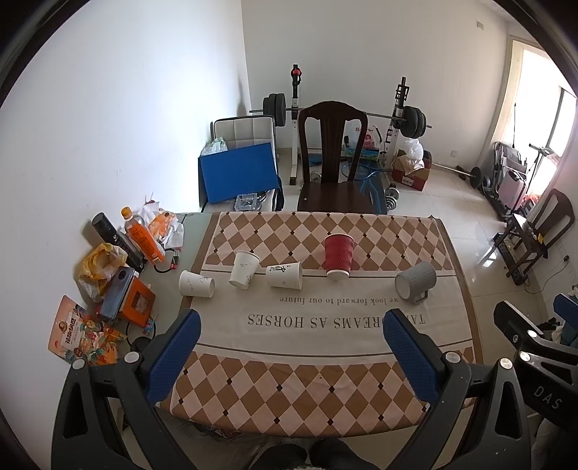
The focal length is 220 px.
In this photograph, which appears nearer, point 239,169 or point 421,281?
point 421,281

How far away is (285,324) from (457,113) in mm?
2870

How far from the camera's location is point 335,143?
124.3 cm

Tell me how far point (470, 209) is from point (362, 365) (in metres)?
2.426

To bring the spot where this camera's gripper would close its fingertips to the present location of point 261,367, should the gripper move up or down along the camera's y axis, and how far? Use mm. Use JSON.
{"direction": "down", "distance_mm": 258}

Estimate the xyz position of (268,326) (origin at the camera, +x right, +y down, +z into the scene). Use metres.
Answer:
(-0.056, 0.206, 0.540)

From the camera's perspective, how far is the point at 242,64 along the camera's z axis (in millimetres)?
1552

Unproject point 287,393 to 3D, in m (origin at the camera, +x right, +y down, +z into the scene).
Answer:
(-0.007, 0.341, 0.430)

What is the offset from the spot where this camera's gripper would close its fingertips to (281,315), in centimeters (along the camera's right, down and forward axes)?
(-2.3, 14.6, 42.7)

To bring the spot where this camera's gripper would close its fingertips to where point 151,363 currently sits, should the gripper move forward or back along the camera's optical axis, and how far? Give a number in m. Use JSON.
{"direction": "back", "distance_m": 0.064}

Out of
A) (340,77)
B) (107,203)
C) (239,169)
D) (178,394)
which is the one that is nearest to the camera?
(178,394)

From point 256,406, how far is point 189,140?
3.880 feet

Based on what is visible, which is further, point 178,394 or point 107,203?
point 107,203

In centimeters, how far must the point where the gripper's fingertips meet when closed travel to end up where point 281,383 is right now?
42.7

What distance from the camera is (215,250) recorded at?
695mm

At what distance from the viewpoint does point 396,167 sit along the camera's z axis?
201.2cm

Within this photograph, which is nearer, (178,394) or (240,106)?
(178,394)

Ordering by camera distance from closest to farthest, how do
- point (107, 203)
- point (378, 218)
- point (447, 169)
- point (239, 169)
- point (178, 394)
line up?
point (178, 394) → point (107, 203) → point (378, 218) → point (239, 169) → point (447, 169)

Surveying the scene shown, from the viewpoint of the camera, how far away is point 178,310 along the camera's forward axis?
1.849ft

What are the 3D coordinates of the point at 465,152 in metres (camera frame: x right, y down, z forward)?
(2.313, -1.230, 2.066)

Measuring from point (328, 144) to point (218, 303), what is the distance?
1116 millimetres

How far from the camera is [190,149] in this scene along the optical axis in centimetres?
102.7

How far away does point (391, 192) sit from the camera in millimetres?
1885

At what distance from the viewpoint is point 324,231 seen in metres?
0.729

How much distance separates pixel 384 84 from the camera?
5.503ft

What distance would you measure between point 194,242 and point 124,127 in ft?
1.615

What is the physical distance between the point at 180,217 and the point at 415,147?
208.8cm
